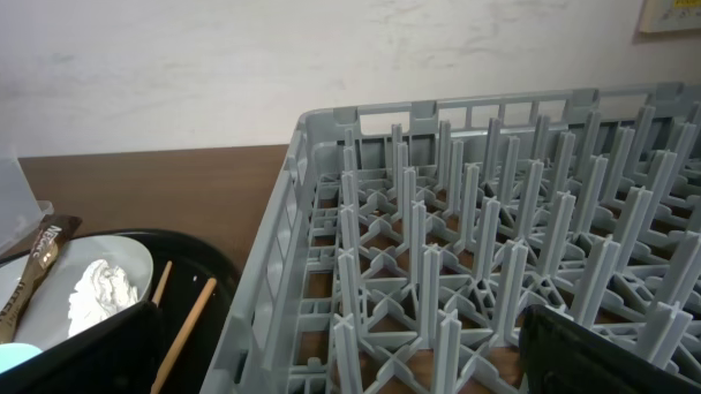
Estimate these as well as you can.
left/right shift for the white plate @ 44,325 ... Left by 0.263 m.
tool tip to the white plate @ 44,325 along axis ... 0.174 m.
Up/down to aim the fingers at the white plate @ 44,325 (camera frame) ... Down.
